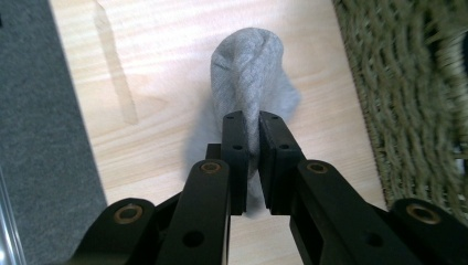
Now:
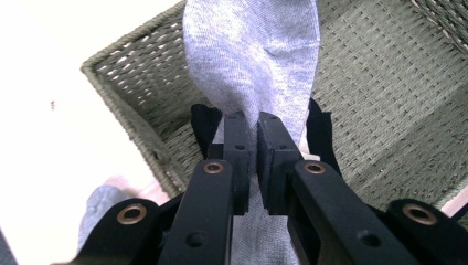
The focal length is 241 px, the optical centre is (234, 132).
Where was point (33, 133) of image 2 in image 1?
out of view
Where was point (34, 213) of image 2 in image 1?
[121, 51]
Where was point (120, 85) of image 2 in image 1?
out of view
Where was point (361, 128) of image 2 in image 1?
out of view
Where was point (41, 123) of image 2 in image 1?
out of view
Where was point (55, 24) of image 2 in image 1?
out of view
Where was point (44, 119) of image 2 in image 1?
out of view
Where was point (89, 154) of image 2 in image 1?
out of view
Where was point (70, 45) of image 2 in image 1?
out of view
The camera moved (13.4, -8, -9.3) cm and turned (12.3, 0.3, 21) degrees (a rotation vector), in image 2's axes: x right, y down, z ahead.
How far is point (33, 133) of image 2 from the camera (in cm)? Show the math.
In image 1: out of view, so can't triangulate
Estimated depth ≈ 28.5 cm
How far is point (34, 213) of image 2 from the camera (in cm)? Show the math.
In image 1: (121, 51)
Lens distortion: small
Without the rotation = (121, 51) rotated by (-12.3, -0.3, -21) degrees = (111, 148)
Parallax in x = 111 - 34 = 77 px
Pixels from centre = 111 - 234 = -123 px
Depth = (focal length × move right - pixels from centre × move ahead) / parallax = (241 × 13.4 - (-123) × (-9.3)) / 77 = (3229.4 - 1143.9) / 77 = 2085.5 / 77 = 27.1 cm
